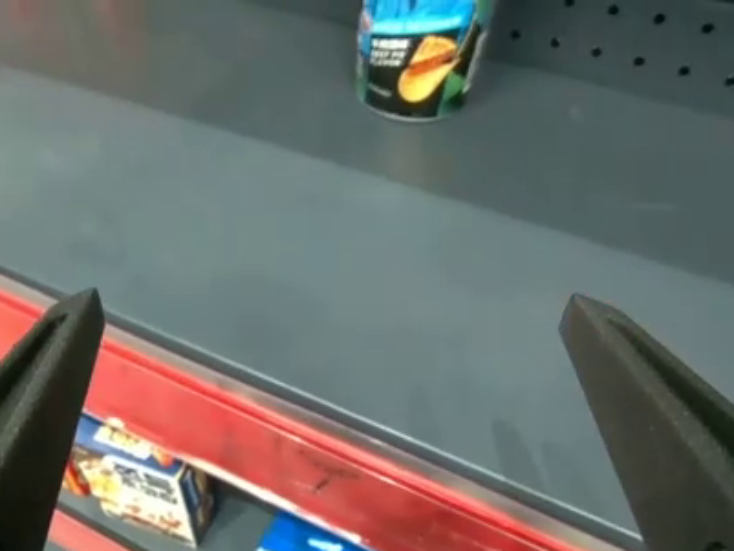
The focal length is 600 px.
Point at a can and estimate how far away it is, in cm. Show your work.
Location: (420, 35)
Edge pixels: (357, 60), (478, 60)
Apparent span = 478 - 357 = 121 px
Real span ≈ 7.0 cm
Distance from the camera = focal length · real span / apparent span = 600 · 7.0 / 121 = 34.7 cm
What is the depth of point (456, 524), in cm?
21.8
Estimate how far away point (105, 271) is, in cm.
28.9
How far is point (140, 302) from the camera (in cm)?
27.6
